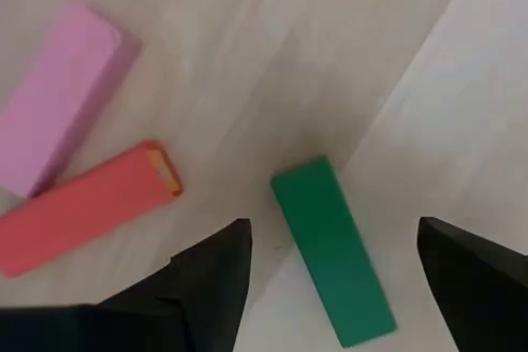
In this photo, the way the pink bar seen at (50,98) must go, left or right, to reach the green bar seen at (332,249) is right.
In this photo, the way the red bar seen at (76,208) must go, left or right, to reach the green bar seen at (332,249) is right.
The green bar seen at (332,249) is the target; the vertical direction the pink bar seen at (50,98) needs to travel in the image is down.
